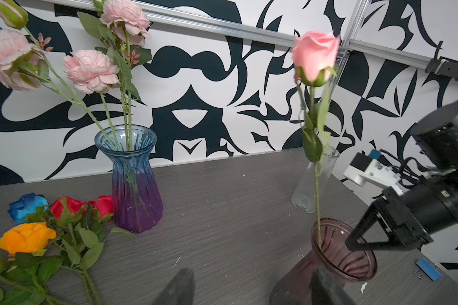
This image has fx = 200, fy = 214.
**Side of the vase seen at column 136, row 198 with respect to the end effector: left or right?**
Looks like left.

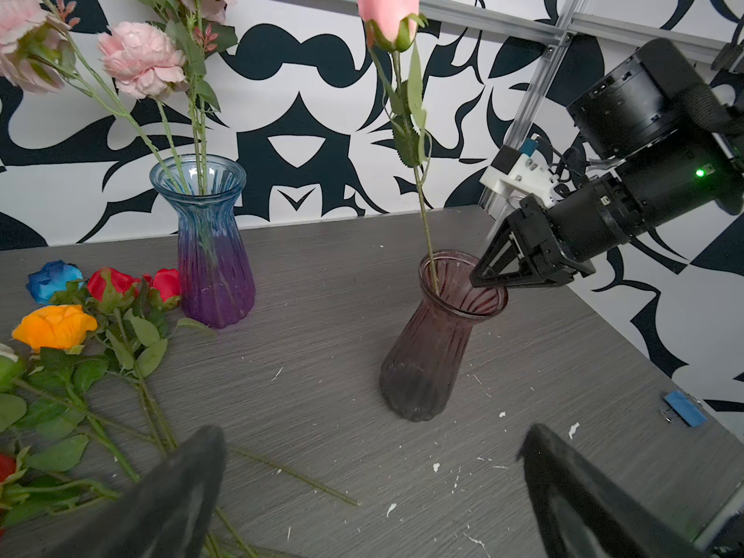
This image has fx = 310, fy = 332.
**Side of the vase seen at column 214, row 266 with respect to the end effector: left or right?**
Looks like left.

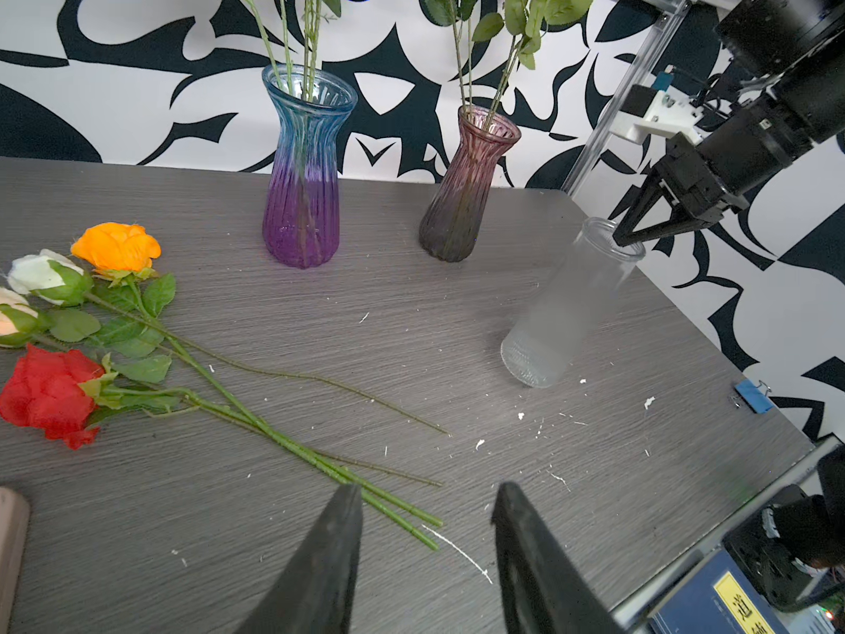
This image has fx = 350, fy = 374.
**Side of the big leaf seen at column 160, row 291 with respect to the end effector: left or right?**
Looks like left.

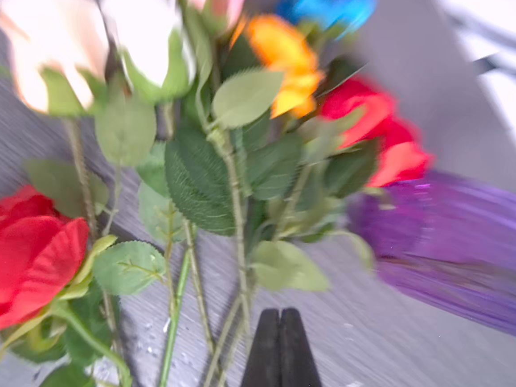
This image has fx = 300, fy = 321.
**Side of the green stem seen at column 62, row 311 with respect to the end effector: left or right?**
Looks like left.

